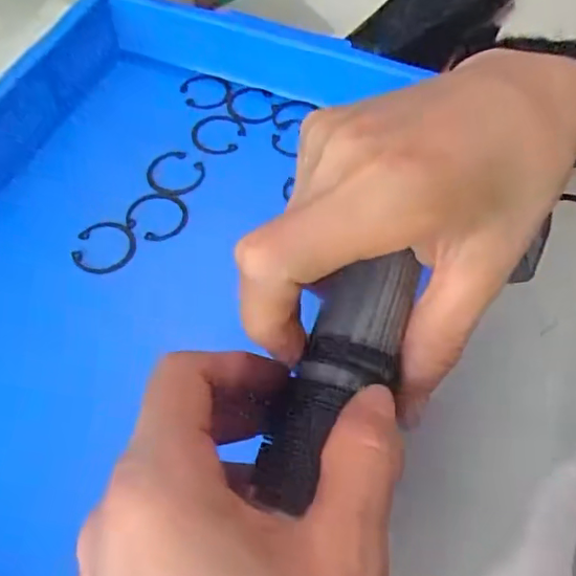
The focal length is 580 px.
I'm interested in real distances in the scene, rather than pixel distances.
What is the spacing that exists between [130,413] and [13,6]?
0.349 metres

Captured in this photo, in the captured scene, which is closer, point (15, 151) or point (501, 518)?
point (501, 518)

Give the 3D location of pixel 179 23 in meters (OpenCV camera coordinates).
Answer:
(-0.075, -0.183, 0.405)

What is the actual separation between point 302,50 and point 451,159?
0.258 m

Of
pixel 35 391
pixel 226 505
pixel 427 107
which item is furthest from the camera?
pixel 35 391

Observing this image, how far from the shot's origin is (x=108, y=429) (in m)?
0.374

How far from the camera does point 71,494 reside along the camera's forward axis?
1.144 feet

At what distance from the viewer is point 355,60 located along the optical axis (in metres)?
0.381

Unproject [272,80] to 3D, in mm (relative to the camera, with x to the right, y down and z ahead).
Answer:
(-11, -147, 414)

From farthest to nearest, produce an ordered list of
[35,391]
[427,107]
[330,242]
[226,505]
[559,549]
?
[35,391], [559,549], [427,107], [330,242], [226,505]

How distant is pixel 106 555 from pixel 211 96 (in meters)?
0.347

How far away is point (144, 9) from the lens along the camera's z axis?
407mm

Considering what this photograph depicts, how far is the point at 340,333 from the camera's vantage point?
0.614 feet

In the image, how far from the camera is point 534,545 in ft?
0.876

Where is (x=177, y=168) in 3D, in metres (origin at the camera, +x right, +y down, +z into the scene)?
(-0.071, -0.078, 0.378)

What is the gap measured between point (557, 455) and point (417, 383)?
0.141 m

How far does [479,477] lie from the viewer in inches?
11.26

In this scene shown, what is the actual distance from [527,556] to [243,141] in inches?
11.39

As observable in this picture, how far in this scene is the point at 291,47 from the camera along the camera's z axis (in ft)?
1.280

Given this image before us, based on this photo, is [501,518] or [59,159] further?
[59,159]

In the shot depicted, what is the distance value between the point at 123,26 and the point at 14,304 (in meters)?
0.211

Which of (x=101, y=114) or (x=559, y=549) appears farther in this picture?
(x=101, y=114)

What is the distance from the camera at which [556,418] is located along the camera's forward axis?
0.297 m
